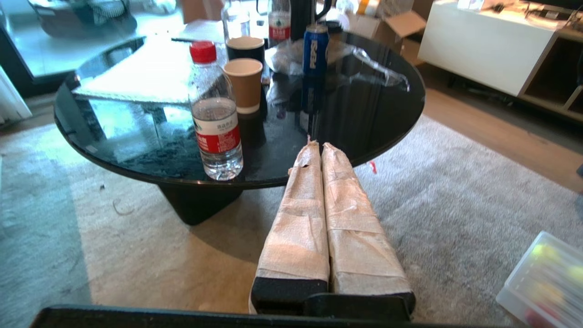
How far does point (x=468, y=299) lie from the point of view of this shot?
a) 126.2 cm b) 79.2 cm

b

For this image, is point (x=210, y=102) less than 20 cm away from the camera?
a) Yes b) No

b

How much extra depth does point (x=510, y=169) have over point (x=411, y=91)?
a) 45.6 cm b) 23.9 cm

a

Looking at this photo, what's the depth of point (x=539, y=230)?
a) 96.1 cm b) 52.5 cm c) 322.4 cm d) 176.0 cm

a

Length of the straight line joining point (x=561, y=105) and point (x=553, y=33)?
a) 31.2 cm b) 15.5 cm c) 63.1 cm

a

how far away is point (x=411, y=91) from point (x=510, y=169)
a) 115.6 cm b) 51.7 cm c) 34.6 cm d) 77.3 cm

d

Point (x=553, y=33) closer than 300 cm to the lens?
a) Yes b) No

a

Find the distance between point (x=561, y=105) and the camera.
a) 224.5 cm b) 75.9 cm c) 130.6 cm d) 44.1 cm

c

